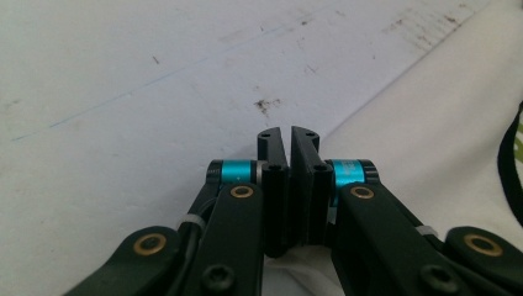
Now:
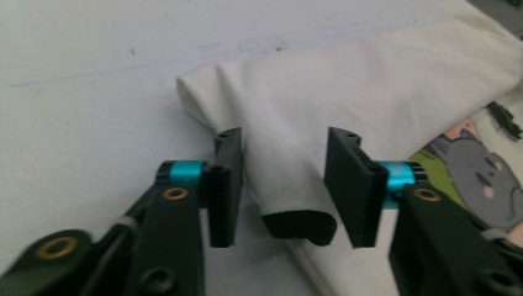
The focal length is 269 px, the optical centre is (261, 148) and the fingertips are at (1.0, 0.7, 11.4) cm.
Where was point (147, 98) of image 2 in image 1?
[186, 109]
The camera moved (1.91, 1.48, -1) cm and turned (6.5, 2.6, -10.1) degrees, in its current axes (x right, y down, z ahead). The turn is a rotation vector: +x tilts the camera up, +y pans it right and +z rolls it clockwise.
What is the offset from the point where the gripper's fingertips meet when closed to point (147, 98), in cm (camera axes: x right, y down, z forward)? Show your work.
In image 1: (186, 109)
Lens distortion: small
Without the rotation = (186, 109) rotated by (-6.5, -2.6, 10.1) degrees = (179, 126)
Disparity in x = 179 − 147 = 32 px
Pixels from centre = 179 − 261 = -82 px
Depth = (focal length × move right − pixels from centre × move ahead) ÷ disparity = (269 × 1.91 − (-82) × (-1)) ÷ 32 = (513.79 − 82) ÷ 32 = 431.79 ÷ 32 = 13.5 cm
Right of the camera = (x − centre x) × depth ÷ focal length = (147 − 261) × 13.5 ÷ 269 = -5.7 cm
Down from the camera = (y − centre y) × depth ÷ focal length = (98 − 148) × 13.5 ÷ 269 = -2.5 cm
From the fingertips = (right, down, depth) − fingertips = (-5.7, -2.5, 13.5) − (1.0, 0.7, 11.4) = (-6.7, -3.2, 2.1) cm
Would closing now pinch that exact spot? no
